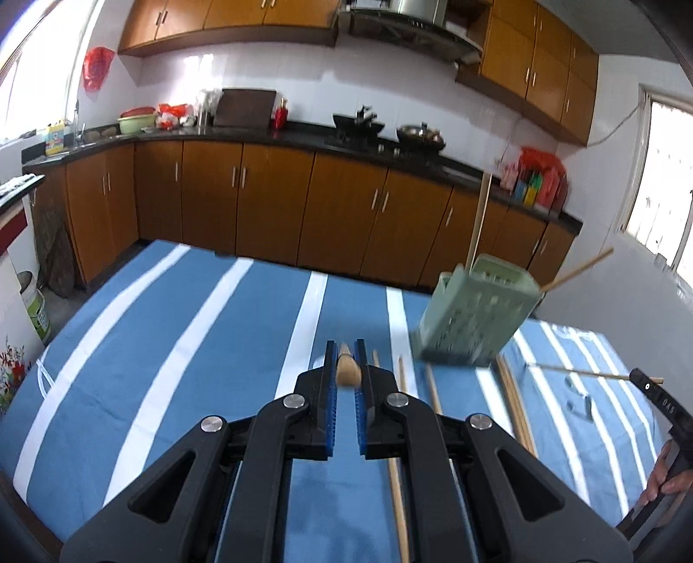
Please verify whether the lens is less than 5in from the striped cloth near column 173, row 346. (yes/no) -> no
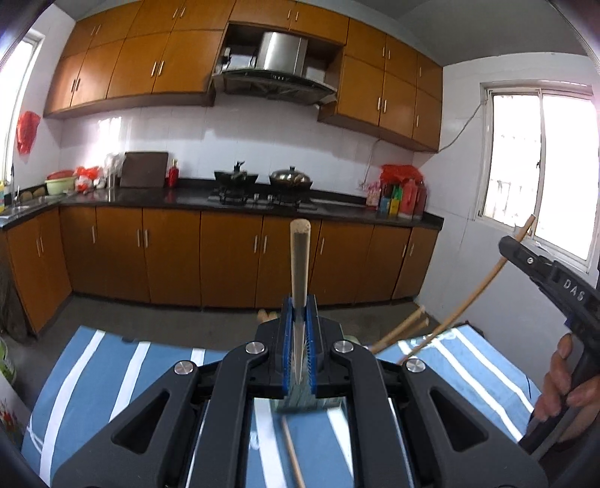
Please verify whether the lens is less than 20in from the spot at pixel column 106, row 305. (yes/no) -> no
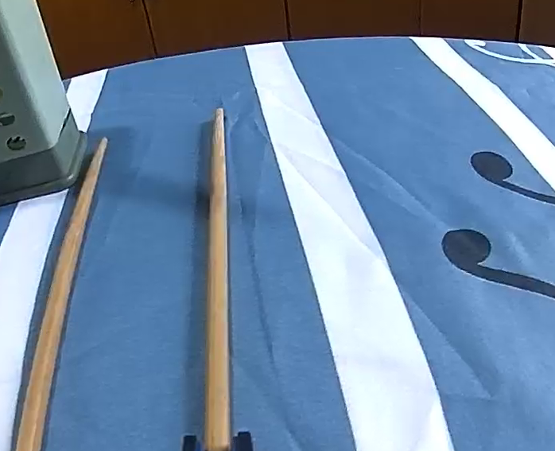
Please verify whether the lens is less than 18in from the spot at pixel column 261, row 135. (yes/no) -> yes
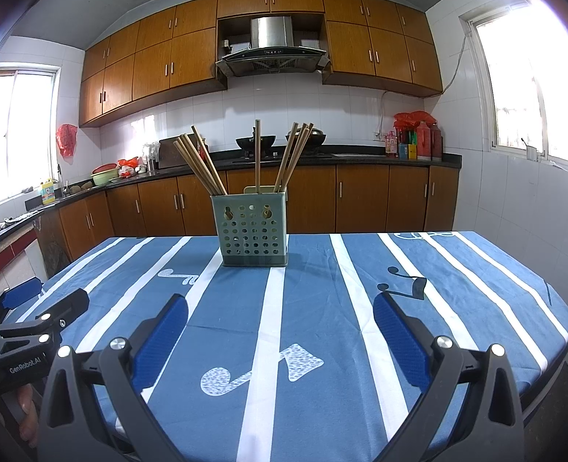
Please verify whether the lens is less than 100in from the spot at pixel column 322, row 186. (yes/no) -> yes
